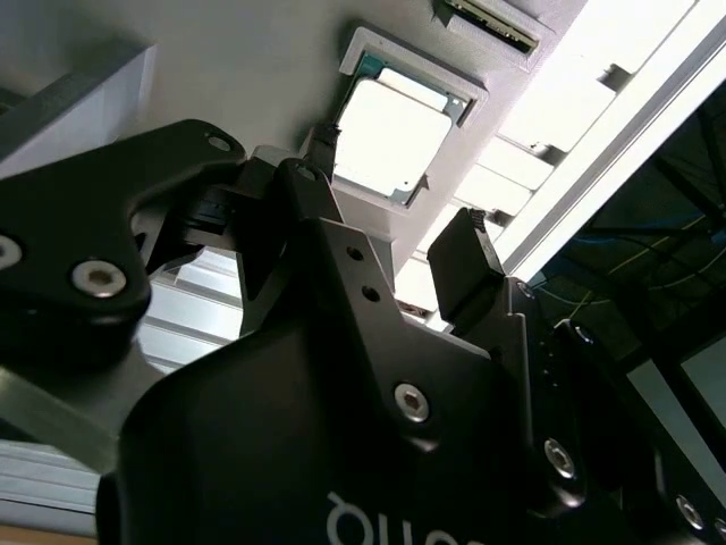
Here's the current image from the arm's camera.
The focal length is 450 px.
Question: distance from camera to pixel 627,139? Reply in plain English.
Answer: It's about 207 mm away.

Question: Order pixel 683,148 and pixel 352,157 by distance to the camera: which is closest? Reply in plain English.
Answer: Pixel 352,157, by the look of it.

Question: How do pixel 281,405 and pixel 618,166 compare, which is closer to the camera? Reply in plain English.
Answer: Should be pixel 281,405.

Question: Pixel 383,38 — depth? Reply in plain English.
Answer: 161 mm, roughly.

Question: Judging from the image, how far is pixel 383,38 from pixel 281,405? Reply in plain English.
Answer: About 142 mm.

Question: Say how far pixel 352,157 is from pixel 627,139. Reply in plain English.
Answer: Best guess: 130 mm.

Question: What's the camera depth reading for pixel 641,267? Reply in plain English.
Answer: That's 1330 mm.

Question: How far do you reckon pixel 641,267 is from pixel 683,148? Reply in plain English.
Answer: Approximately 389 mm.

